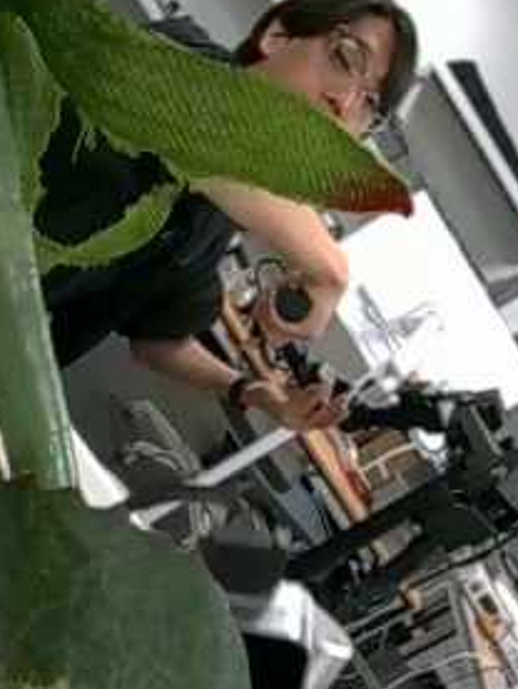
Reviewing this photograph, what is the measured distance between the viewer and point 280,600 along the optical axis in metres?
0.24

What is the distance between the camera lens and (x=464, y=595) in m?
3.82

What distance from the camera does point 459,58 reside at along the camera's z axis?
225.37 inches

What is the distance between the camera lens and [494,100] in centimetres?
571.3

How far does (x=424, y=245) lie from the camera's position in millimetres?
3136

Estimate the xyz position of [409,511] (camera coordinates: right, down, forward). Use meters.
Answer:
(0.168, 0.190, 1.100)

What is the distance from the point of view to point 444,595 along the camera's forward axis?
416.3 centimetres

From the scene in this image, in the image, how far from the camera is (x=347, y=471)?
329.0 centimetres

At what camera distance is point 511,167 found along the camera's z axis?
5.59 metres

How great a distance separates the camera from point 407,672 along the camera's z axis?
15.025ft
